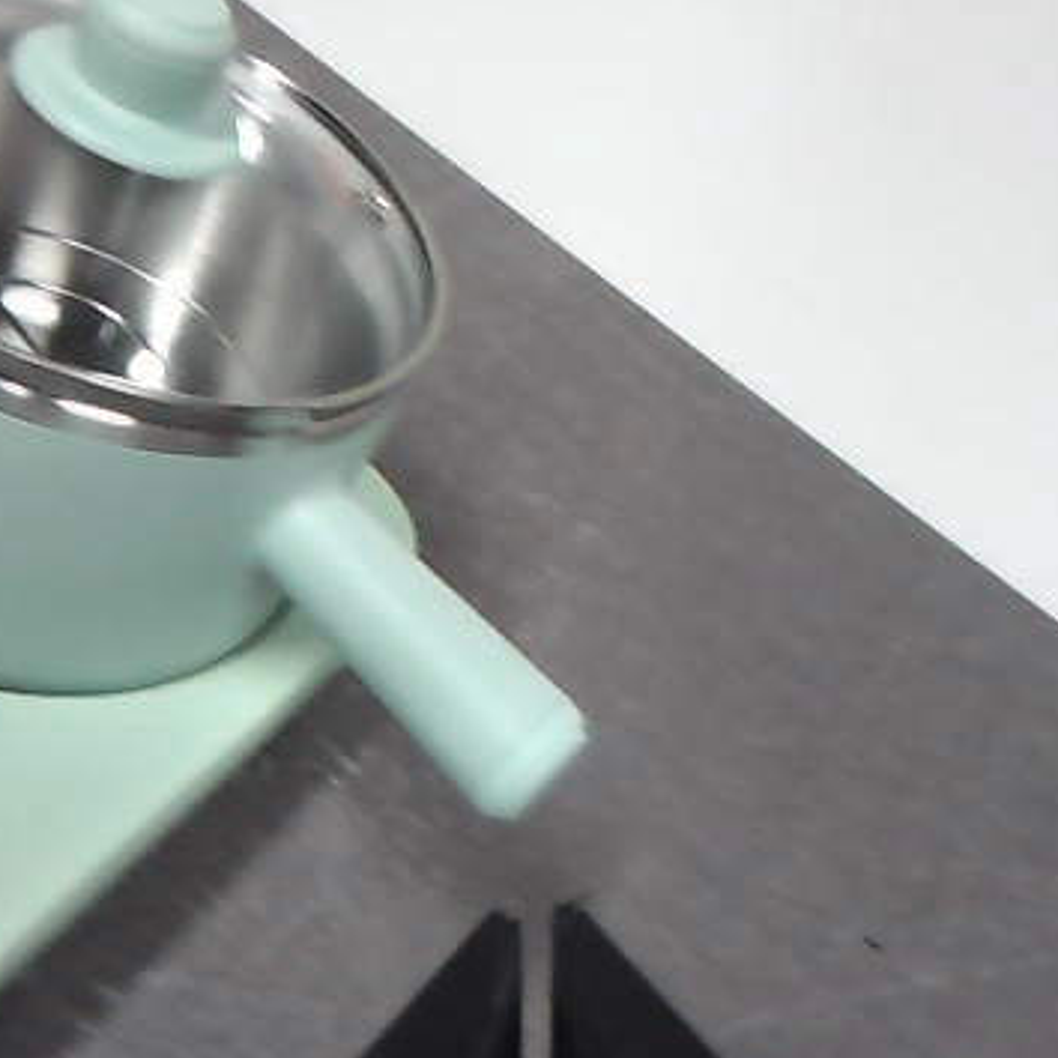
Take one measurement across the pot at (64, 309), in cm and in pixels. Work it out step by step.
Physical size ≈ 15.0 cm
Opposite edges: (64, 691), (230, 24)
Size in pixels = √((230 − 64)² + (691 − 24)²) = 687 px
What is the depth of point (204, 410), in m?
0.262
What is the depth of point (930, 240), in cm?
65.2
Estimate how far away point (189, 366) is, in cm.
35.2
